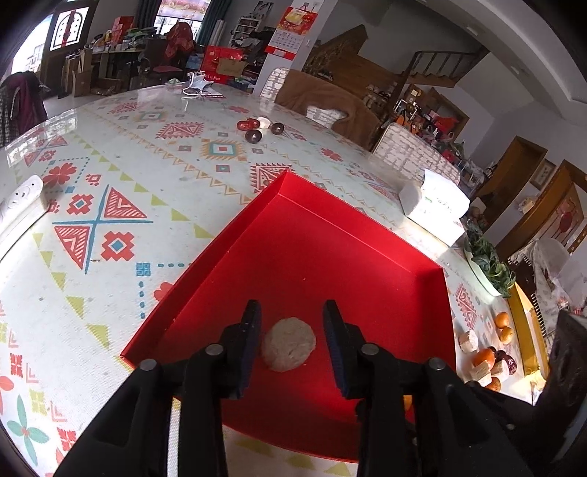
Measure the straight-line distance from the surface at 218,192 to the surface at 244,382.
20.2 centimetres.
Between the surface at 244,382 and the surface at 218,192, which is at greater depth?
The surface at 218,192.
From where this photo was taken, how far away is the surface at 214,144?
29.7 centimetres.
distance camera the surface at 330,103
71.9 centimetres.
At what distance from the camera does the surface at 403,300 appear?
22.6 centimetres.
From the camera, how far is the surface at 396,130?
72.5 centimetres.
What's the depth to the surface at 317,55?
242.5 centimetres.
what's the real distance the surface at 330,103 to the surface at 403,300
78.0 centimetres.
